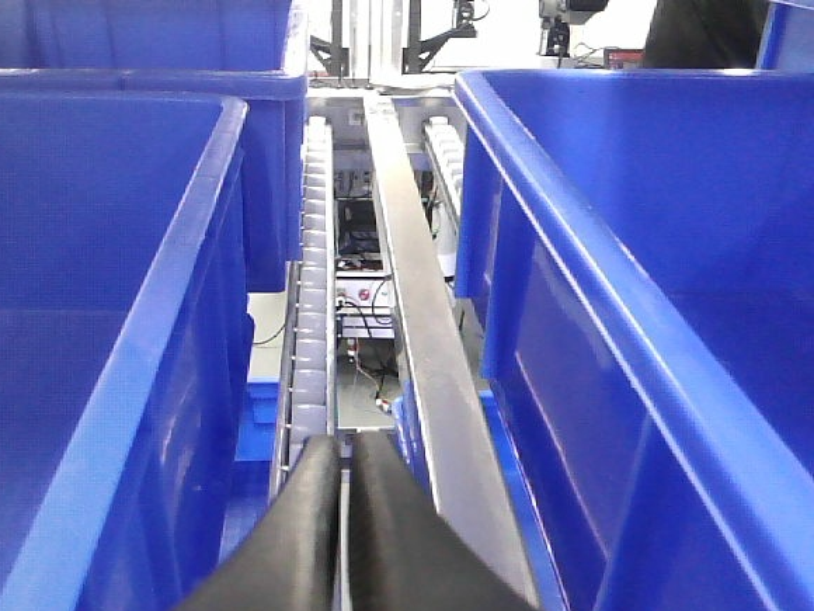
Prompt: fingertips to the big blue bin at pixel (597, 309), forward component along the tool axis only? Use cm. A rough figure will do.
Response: 11 centimetres.

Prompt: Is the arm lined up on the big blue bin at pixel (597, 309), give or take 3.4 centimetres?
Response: No.

